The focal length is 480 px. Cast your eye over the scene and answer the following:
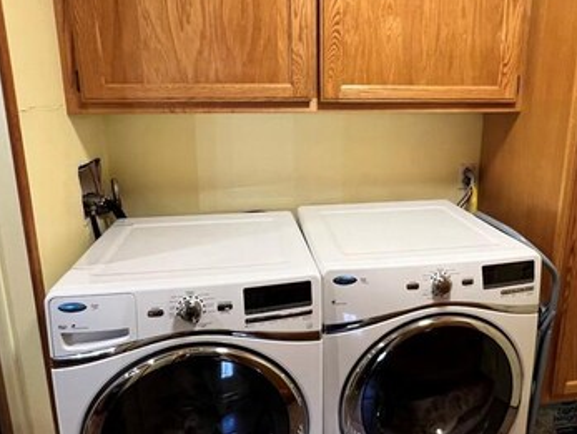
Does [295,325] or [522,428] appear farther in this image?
[522,428]

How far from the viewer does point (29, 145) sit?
3.99 ft

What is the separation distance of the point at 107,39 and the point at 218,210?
2.32 feet

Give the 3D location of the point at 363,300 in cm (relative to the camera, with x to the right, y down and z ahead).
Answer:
(20, 21, 122)

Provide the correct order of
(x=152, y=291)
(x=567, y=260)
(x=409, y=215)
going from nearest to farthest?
1. (x=152, y=291)
2. (x=567, y=260)
3. (x=409, y=215)

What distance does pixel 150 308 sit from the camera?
115cm

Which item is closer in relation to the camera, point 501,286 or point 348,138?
point 501,286

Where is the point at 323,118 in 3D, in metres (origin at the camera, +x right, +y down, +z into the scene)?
(0.14, -0.37, 1.79)

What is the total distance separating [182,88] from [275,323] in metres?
0.73

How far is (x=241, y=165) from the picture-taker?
181 cm

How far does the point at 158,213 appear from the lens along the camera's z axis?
184 centimetres

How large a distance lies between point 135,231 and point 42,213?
1.12ft

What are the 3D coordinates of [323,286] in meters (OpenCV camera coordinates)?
(0.10, 0.17, 1.22)

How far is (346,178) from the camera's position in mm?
1859

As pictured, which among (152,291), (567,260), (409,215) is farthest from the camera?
(409,215)

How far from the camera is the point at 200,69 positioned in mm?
1422

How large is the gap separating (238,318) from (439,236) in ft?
2.15

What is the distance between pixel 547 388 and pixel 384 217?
783 millimetres

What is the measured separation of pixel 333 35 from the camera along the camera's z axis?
1406 mm

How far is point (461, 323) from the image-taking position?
4.12 feet

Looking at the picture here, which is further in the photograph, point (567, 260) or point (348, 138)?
point (348, 138)

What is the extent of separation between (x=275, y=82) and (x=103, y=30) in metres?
0.49

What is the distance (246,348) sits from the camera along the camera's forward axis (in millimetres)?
1198
